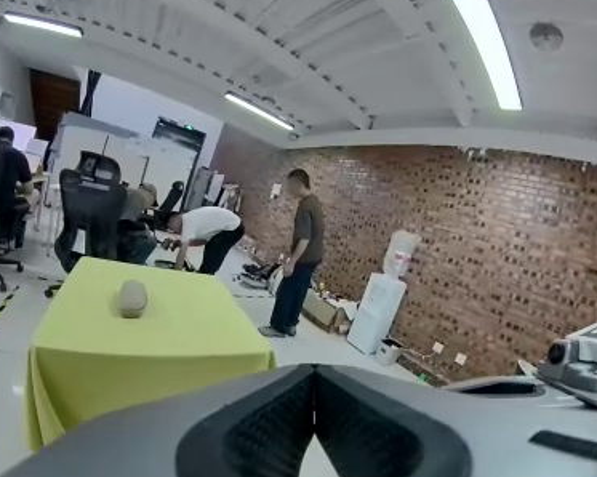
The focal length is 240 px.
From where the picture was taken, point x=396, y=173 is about 285cm away.
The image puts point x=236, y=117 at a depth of 431cm.
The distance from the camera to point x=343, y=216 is 340cm.
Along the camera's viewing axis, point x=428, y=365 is 205cm out.
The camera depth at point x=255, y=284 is 341cm.
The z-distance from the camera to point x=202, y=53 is 286cm.
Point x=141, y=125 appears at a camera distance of 625cm.
